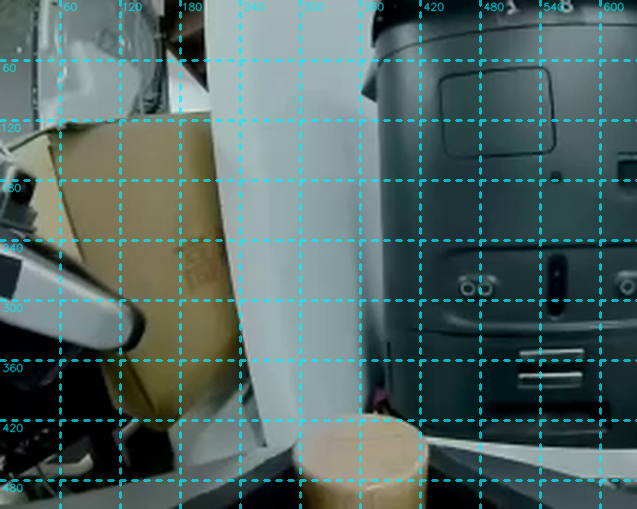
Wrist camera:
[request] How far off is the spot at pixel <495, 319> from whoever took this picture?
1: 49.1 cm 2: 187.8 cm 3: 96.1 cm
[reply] 1: 49.1 cm
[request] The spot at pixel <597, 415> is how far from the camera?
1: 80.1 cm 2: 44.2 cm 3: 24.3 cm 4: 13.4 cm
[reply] 2: 44.2 cm
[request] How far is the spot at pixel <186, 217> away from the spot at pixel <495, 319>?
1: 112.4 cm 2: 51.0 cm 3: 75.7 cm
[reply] 2: 51.0 cm
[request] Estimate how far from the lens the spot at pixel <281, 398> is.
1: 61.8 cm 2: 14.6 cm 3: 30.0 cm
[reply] 1: 61.8 cm
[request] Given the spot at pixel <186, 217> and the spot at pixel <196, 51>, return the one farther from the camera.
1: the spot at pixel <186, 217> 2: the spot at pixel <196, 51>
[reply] 2: the spot at pixel <196, 51>
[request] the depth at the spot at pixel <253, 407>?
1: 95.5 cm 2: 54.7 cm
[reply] 1: 95.5 cm
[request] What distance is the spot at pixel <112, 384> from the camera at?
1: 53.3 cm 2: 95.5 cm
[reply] 1: 53.3 cm
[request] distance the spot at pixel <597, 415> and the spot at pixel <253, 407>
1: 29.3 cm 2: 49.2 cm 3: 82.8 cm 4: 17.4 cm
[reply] 3: 82.8 cm
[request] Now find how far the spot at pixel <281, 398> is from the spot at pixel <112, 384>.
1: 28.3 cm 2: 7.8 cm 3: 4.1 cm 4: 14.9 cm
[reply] 1: 28.3 cm
